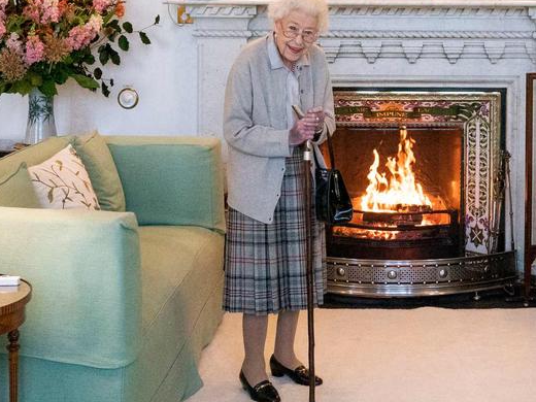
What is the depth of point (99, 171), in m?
4.428
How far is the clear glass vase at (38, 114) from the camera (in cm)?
555.9
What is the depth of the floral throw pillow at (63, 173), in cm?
399.0
